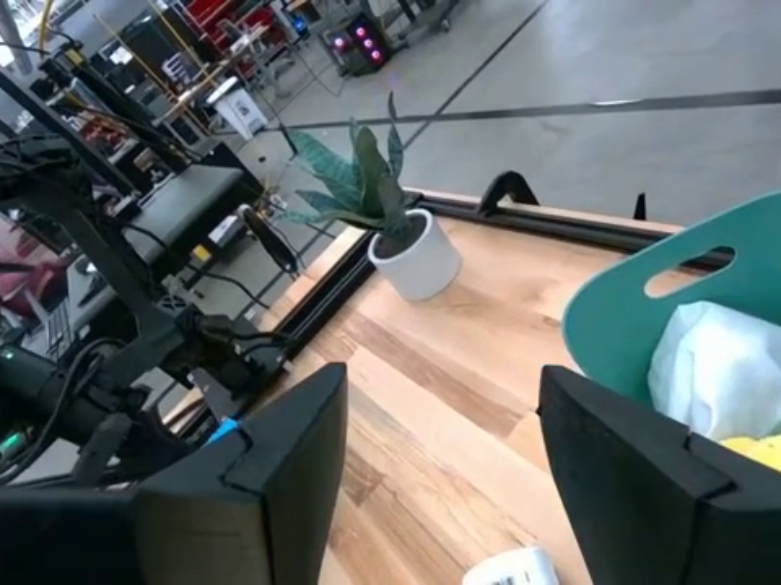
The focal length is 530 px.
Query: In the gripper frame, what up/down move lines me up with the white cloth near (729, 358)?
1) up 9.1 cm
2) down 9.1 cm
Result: 2
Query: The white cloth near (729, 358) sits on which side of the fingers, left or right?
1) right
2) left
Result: 1
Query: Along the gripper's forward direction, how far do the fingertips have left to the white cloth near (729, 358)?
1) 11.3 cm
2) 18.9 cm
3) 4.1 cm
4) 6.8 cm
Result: 2
